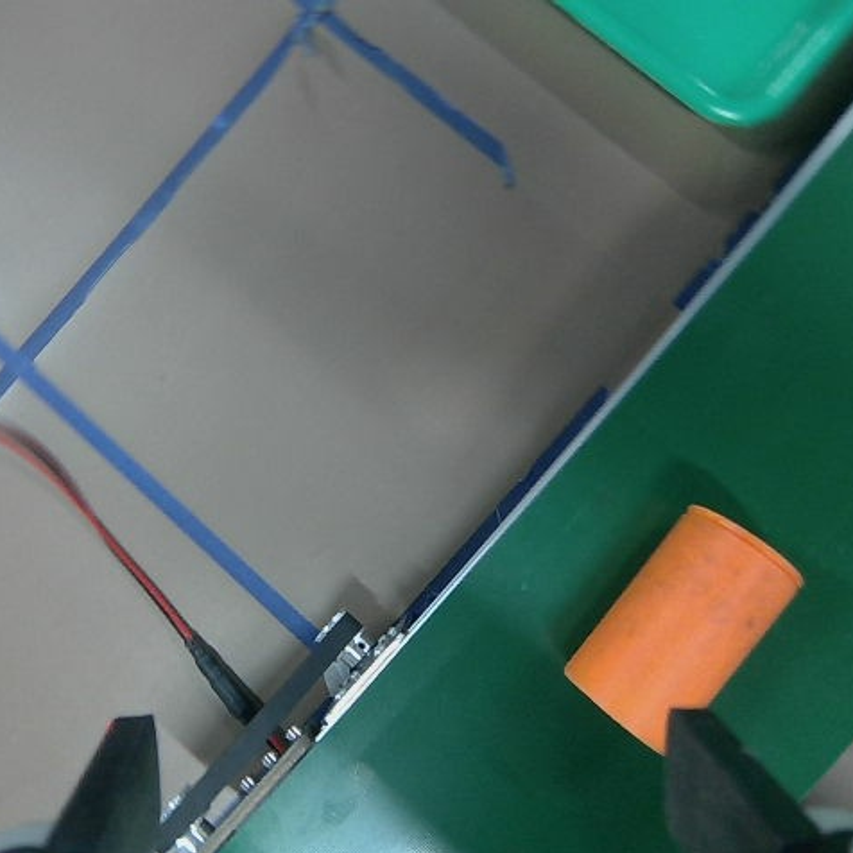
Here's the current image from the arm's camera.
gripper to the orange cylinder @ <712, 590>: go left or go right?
Right, that's it.
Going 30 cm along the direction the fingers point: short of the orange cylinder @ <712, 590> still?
Nope.
